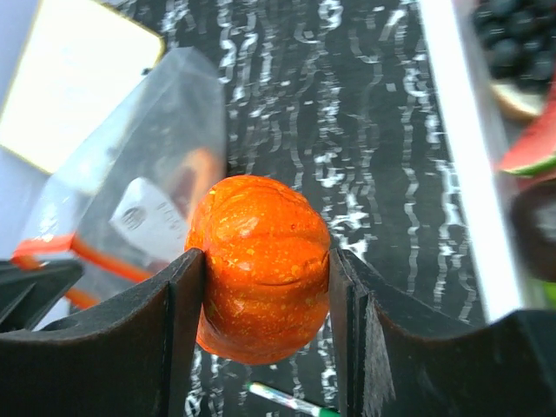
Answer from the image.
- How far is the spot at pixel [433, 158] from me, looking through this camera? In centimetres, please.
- I'd estimate 35.7 cm.
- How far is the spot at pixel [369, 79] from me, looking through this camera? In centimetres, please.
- I'd estimate 40.8 cm.
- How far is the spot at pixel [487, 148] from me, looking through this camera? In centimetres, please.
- I'd estimate 20.6 cm.
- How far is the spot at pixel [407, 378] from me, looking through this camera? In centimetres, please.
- I'd estimate 5.5 cm.
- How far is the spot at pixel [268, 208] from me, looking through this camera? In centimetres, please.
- I'd estimate 14.0 cm.
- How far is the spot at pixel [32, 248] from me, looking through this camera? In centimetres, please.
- I'd estimate 29.4 cm.
